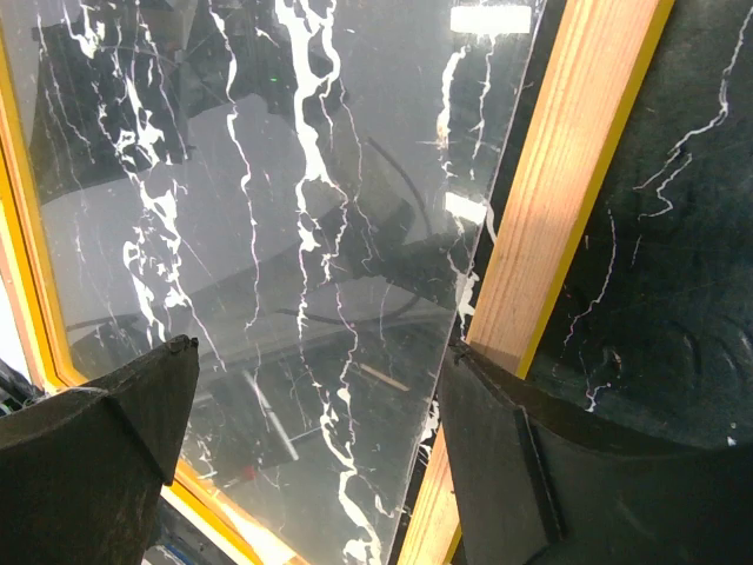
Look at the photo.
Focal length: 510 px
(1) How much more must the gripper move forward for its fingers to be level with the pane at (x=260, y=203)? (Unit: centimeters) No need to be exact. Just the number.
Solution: 8
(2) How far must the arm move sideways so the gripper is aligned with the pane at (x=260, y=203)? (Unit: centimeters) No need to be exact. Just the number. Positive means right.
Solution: -2
